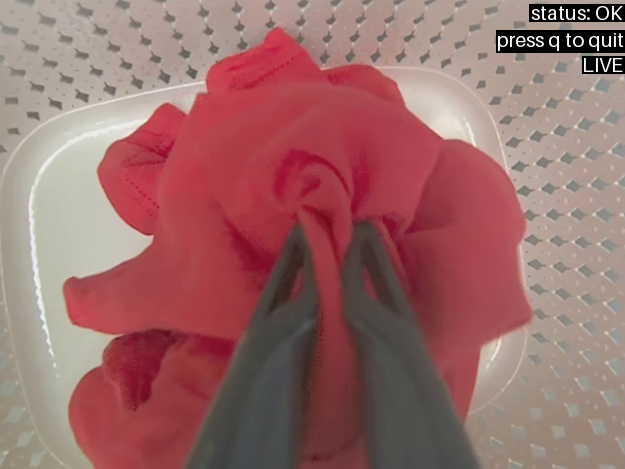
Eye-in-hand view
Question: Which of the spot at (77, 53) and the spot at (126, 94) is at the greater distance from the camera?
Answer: The spot at (126, 94).

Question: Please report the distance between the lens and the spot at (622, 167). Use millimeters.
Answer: 220 mm.

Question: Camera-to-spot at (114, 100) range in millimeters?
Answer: 248 mm.

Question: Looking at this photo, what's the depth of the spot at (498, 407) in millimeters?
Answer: 281 mm.

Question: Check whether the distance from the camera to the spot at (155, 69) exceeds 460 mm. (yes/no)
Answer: No.

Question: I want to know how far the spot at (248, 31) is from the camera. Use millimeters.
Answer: 206 mm.

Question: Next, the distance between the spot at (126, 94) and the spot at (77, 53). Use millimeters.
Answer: 42 mm.

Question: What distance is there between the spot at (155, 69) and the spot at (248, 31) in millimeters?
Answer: 48 mm.

